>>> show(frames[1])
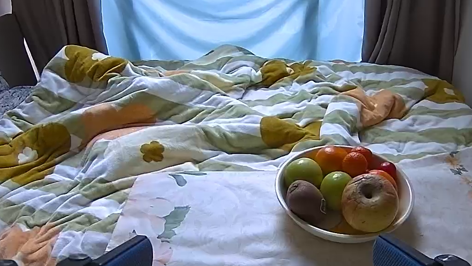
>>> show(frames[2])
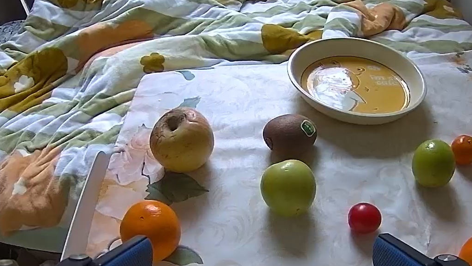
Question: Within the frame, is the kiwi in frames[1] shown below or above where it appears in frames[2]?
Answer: below

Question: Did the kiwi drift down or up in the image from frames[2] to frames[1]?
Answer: down

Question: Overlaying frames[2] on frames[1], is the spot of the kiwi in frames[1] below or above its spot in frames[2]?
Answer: below

